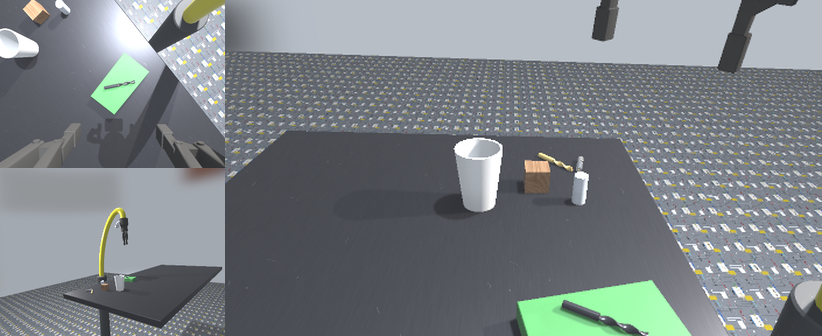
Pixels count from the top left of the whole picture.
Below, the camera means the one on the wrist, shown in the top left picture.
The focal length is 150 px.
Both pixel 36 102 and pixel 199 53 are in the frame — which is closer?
pixel 36 102

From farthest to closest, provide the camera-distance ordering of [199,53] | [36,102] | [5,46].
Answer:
[199,53]
[36,102]
[5,46]

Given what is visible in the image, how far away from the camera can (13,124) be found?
480 mm

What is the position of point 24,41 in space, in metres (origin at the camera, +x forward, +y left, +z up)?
(0.375, 0.215, 0.105)

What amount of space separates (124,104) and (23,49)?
0.983 feet

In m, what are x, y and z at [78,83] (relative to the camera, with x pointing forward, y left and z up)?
(0.447, 0.099, 0.000)

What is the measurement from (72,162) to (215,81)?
4.392ft

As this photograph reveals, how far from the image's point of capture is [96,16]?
423mm

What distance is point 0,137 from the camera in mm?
489

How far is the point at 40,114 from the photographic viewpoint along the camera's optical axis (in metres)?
0.47

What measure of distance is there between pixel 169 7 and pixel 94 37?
1.12 m

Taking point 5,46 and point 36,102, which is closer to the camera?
point 5,46

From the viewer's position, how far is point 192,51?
127.6 cm

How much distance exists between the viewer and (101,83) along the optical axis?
0.42 m

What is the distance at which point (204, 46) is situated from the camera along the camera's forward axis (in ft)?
4.14

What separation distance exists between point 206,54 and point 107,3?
3.894ft

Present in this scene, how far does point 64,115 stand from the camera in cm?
46.1
